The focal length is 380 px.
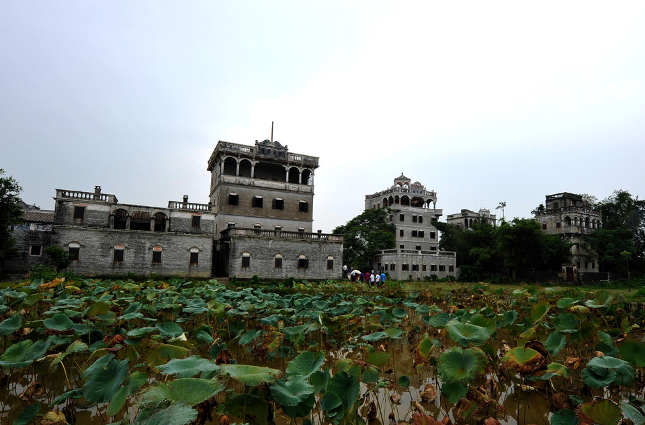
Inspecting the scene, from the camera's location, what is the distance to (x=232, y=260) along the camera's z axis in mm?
27438

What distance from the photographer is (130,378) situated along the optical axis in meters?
3.06

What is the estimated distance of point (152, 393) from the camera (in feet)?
7.41

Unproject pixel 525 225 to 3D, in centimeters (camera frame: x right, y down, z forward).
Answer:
(1938, 122, 3653)

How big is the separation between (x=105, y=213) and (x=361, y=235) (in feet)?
80.1

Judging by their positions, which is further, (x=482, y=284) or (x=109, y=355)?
(x=482, y=284)

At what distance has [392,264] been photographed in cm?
3928

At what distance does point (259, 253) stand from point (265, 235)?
4.65 feet

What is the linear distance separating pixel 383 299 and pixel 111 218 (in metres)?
22.8

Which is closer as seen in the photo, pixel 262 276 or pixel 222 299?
pixel 222 299

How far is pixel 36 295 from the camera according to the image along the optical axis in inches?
256

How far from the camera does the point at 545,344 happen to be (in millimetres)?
4270

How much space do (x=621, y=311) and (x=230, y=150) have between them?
2764 cm

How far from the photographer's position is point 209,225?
92.9 ft

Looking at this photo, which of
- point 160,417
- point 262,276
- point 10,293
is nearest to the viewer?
point 160,417

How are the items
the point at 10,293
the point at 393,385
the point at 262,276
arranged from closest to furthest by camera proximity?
the point at 393,385
the point at 10,293
the point at 262,276

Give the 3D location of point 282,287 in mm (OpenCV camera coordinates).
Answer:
(-1687, 3176, 16172)

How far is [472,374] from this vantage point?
3.21 metres

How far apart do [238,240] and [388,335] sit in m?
23.6

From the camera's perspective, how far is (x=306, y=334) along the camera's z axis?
6.62 metres

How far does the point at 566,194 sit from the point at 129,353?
171ft

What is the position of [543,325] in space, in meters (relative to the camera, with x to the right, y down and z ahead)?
(3.36, 1.71, 5.81)

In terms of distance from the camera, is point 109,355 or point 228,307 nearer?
point 109,355
